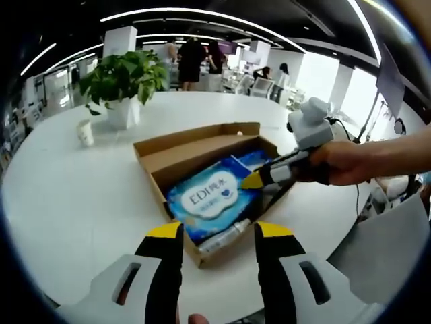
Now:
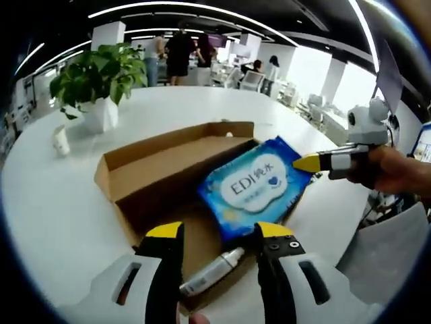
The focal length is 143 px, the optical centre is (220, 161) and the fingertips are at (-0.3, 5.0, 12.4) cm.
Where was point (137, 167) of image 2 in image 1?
[164, 154]
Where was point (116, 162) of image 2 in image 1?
[144, 150]
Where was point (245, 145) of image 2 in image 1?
[252, 140]
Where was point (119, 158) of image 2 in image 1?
[147, 147]
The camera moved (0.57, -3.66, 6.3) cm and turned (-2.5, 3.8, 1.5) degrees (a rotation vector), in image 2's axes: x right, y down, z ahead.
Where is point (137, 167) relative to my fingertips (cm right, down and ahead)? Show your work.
Same point in image 1: (164, 154)
Lens distortion: noticeable, but triangulation still works here
Corrected for the turn = (164, 154) rotated by (2.5, -3.8, -1.5) degrees = (152, 149)
Parallax in y = 149 - 167 = -18 px
Pixels from centre = 149 - 161 = -12 px
Depth = (focal length × move down - pixels from centre × move ahead) / parallax = (143 × (-3.66) - (-12) × 6.3) / (-18) = (-523.38 - (-75.6)) / (-18) = -447.78 / (-18) = 24.9 cm
Right of the camera ≈ -16.5 cm
Down from the camera ≈ 1.1 cm
Offset = (right, down, depth) - fingertips = (-16.5, 1.1, 24.9) - (-0.3, 5.0, 12.4) = (-16.2, -3.9, 12.5) cm
Between the fingers? no
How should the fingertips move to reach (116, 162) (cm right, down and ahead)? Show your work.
Same point in image 1: (144, 150)
Lens distortion: too large to triangulate
Depth ≈ 24.7 cm
Right of the camera ≈ -22.3 cm
Down from the camera ≈ 0.2 cm
Offset = (right, down, depth) - fingertips = (-22.3, 0.2, 24.7) - (-0.3, 5.0, 12.4) = (-22.0, -4.8, 12.3) cm
Between the fingers? no
